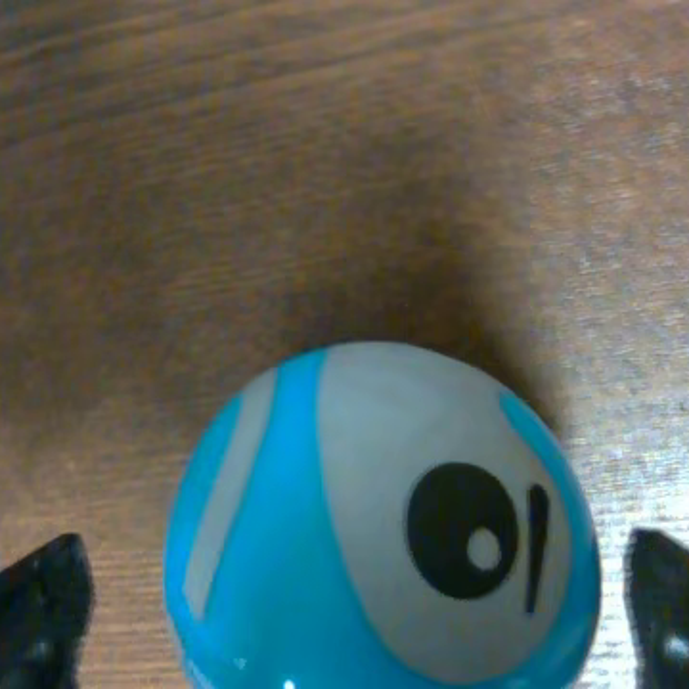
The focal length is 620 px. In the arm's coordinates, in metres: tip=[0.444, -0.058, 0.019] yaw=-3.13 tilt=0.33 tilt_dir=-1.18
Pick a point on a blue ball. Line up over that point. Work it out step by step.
Blue ball: pixel (381, 548)
Spot straight below the gripper: (357, 506)
Error right in the image ≈ 0.008 m
Error up in the image ≈ 0.018 m (measured parallel to the ground, though from here the point appears below the landing spot)
Image right, in the arm's axes = (cos(yaw), sin(yaw)) = (cos(-3.13), sin(-3.13)) = (-1.000, -0.012)
Image up, in the arm's axes = (-sin(yaw), cos(yaw)) = (0.012, -1.000)
Move = error right × image right + error up × image up = 0.008 × (-1.000, -0.012) + 0.018 × (0.012, -1.000) = (-0.008, -0.018) m
Goal = tip + move = (0.444, -0.058) + (-0.008, -0.018) = (0.436, -0.076) m
Distance to move = √((-0.008)² + (-0.018)²) = 0.01970 m
Lined up before the move (within 0.02 m)? 0.01970 < 0.02, so yes
